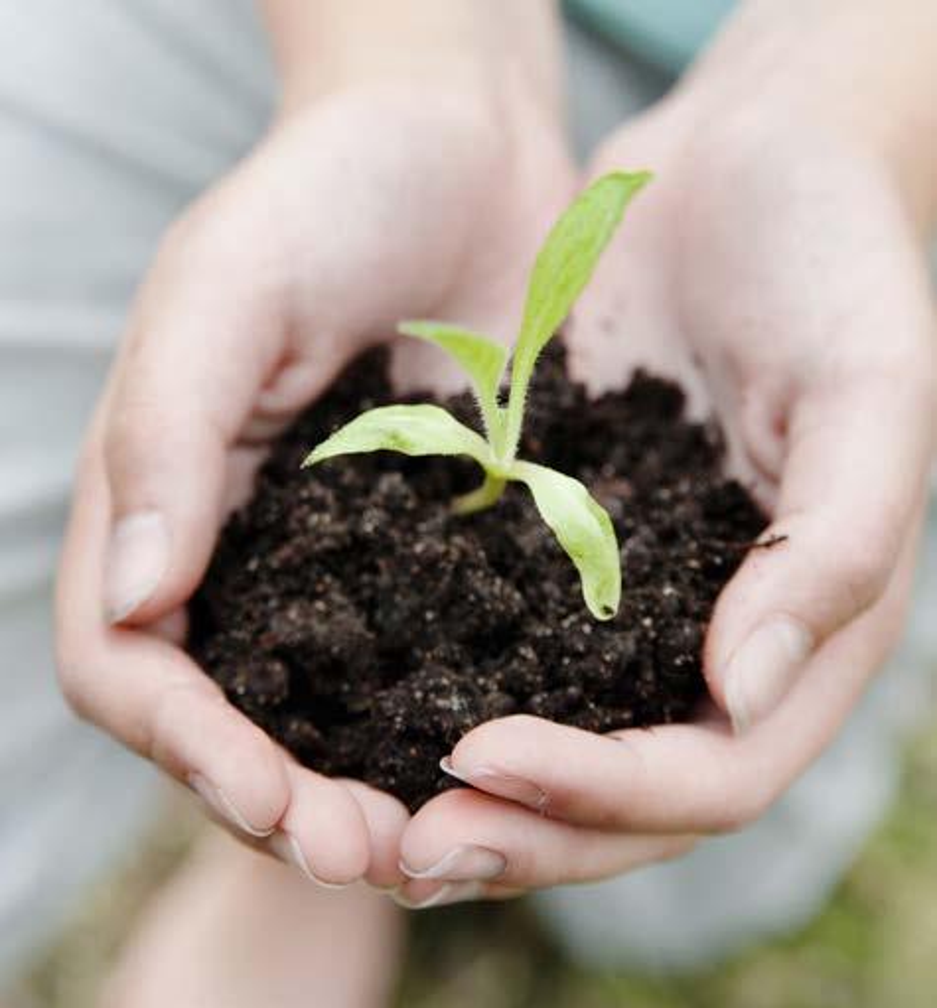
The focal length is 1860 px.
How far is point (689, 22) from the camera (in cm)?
45.5
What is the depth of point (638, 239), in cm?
40.3
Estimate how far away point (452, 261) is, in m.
0.385
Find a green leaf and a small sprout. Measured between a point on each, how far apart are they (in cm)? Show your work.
Green leaf: pixel (565, 277), depth ≈ 31.3 cm
Small sprout: pixel (505, 421), depth ≈ 32.9 cm
Difference in the image plane ≈ 2.5 cm
Depth difference = 32.9 - 31.3 = 1.6 cm
Total distance = sqrt(difference in the image plane^2 + depth difference^2) = sqrt(2.5^2 + 1.6^2) = 3.0 cm
